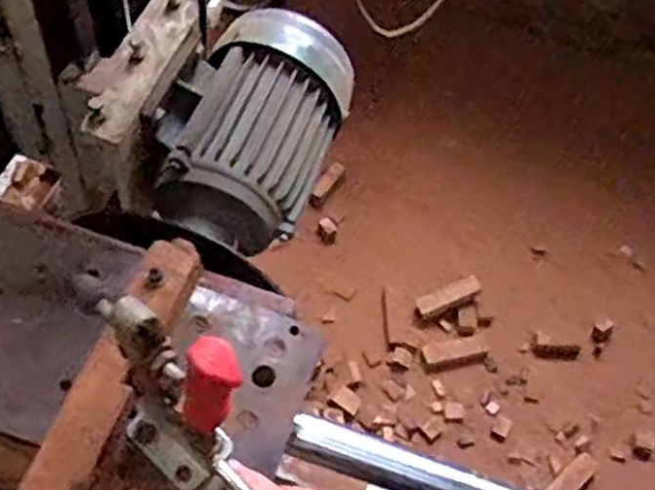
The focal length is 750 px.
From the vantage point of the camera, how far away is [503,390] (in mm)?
1504

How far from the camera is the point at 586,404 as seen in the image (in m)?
1.485

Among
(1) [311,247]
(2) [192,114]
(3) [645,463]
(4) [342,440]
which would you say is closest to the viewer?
(4) [342,440]

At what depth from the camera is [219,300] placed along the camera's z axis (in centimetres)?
63.3

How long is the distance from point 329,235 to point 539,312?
1.573ft

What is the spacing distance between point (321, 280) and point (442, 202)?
0.340 m

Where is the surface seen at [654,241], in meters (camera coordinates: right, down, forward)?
(0.717, -0.009, 1.644)

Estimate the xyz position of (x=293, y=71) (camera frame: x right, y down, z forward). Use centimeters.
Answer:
(-3.7, -19.1, 82.2)

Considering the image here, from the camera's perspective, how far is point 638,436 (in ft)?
4.772

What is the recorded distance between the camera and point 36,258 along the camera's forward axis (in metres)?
0.626

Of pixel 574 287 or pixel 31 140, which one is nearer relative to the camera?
pixel 31 140

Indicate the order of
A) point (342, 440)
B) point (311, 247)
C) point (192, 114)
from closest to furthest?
point (342, 440) < point (192, 114) < point (311, 247)

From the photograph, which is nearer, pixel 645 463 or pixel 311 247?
pixel 645 463

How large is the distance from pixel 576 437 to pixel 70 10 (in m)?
1.197

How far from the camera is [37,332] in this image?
586mm

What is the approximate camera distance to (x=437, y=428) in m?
1.452

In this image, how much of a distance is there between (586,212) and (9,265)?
133.4cm

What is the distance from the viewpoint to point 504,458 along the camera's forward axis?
143.3cm

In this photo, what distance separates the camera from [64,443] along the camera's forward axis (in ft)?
1.679

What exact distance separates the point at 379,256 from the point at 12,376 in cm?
114.9

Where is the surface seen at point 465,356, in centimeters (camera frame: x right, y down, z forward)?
(28.2, 22.8, 153.5)

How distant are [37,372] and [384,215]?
1.194m

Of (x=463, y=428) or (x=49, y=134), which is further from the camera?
(x=463, y=428)
